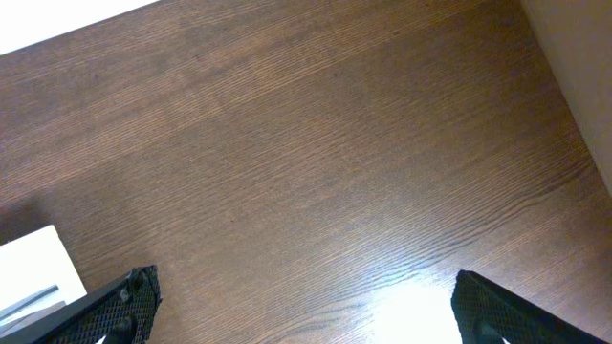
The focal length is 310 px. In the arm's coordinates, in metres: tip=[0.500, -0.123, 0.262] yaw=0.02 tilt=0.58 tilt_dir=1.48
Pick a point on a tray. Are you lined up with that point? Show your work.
Tray: pixel (33, 272)
Spot straight below the gripper: (287, 235)
Error right in the picture ≈ -0.256 m
Error up in the picture ≈ -0.038 m
Picture right, in the arm's axes = (cos(yaw), sin(yaw)) = (cos(0.02), sin(0.02)) = (1.000, 0.020)
Picture up, in the arm's axes = (-sin(yaw), cos(yaw)) = (-0.020, 1.000)
Move = error right · picture right + error up · picture up = -0.256 · (1.000, 0.020) + (-0.038) · (-0.020, 1.000) = (-0.255, -0.043) m
New position = tip + move = (0.500, -0.123) + (-0.255, -0.043) = (0.245, -0.166) m
Distance to move = √((-0.255)² + (-0.043)²) = 0.259 m
Lined up (within 0.02 m)? 0.259 ≥ 0.02, so no
